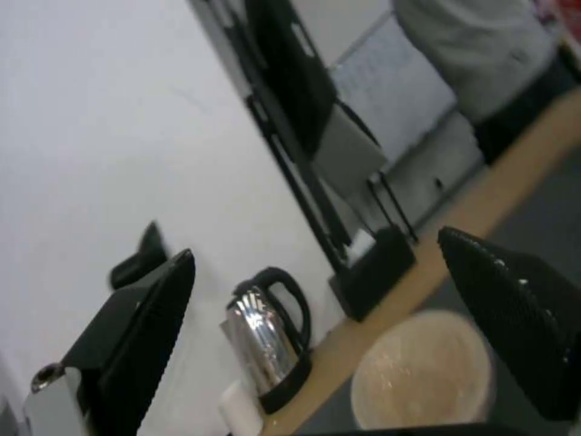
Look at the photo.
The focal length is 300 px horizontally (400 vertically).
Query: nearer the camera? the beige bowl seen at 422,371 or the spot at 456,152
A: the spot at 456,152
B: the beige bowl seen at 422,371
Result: B
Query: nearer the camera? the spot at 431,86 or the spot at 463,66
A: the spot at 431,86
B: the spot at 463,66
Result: B
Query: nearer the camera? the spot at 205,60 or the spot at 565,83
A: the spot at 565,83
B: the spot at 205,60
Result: B
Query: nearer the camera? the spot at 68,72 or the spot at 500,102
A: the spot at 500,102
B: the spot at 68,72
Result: B
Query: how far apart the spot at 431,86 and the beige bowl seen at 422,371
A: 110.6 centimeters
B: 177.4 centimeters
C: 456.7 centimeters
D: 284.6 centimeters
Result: D
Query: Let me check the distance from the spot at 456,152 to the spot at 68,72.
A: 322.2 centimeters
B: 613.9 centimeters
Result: A
